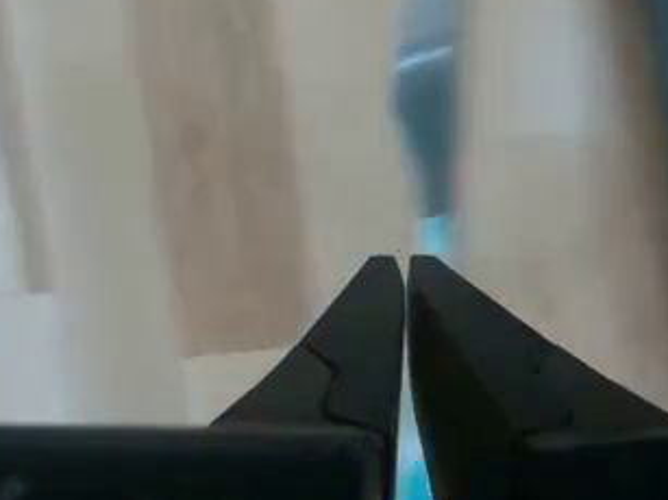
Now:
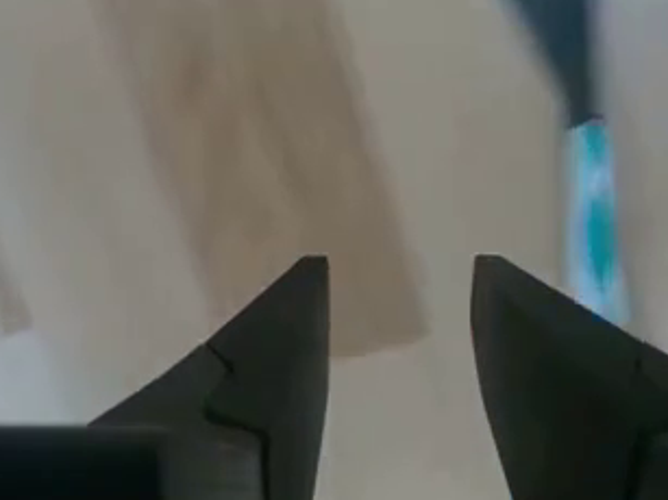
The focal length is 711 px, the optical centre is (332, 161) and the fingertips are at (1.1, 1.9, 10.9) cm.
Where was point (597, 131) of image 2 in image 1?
[444, 222]
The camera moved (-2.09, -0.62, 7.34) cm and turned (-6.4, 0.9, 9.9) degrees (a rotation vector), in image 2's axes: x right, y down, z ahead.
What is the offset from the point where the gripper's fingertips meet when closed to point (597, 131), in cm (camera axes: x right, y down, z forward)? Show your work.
In image 1: (444, 222)
Lens distortion: small
With the camera's turn undone = (444, 222) rotated by (6.4, -0.9, -9.9) degrees = (434, 124)
Disparity in x = 434 - 597 = -163 px
Pixels from centre = 434 - 332 = 102 px
Depth = (focal length · move right - pixels from centre · move ahead) / disparity = (711 · (-2.09) - 102 · 7.34) / (-163) = (-1485.99 - 748.68) / (-163) = -2234.67 / (-163) = 13.7 cm
Right of the camera = (x - centre x) · depth / focal length = (597 - 332) · 13.7 / 711 = 5.1 cm
Down from the camera = (y - centre y) · depth / focal length = (131 - 161) · 13.7 / 711 = -0.6 cm
From the fingertips = (right, down, depth) - fingertips = (5.1, -0.6, 13.7) - (1.1, 1.9, 10.9) = (4.0, -2.5, 2.8) cm
Is that point where the fingertips would close? no
